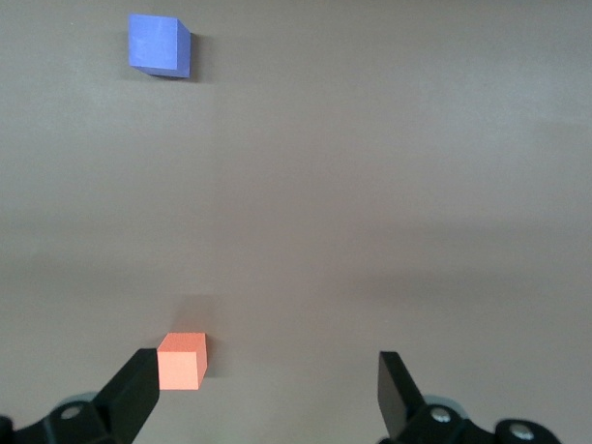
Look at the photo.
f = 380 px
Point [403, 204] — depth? ~565 mm.
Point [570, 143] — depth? ~551 mm.
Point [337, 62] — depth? ~522 mm.
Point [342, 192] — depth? ~559 mm.
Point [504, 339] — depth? ~615 mm.
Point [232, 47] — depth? ~515 mm.
